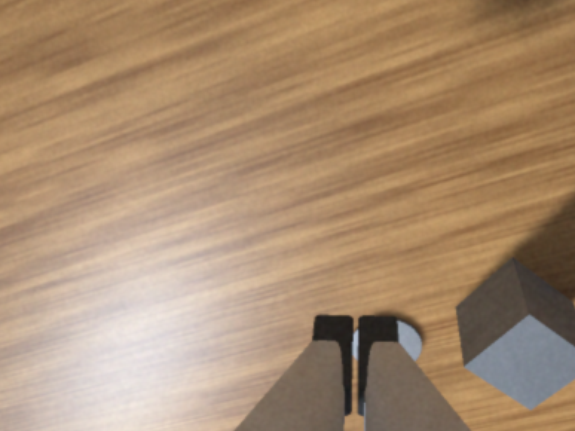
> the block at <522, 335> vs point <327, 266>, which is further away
Point <327, 266>, by depth.
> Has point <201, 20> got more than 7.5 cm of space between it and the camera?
yes
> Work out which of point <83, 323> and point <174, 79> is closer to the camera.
Point <174, 79> is in front.
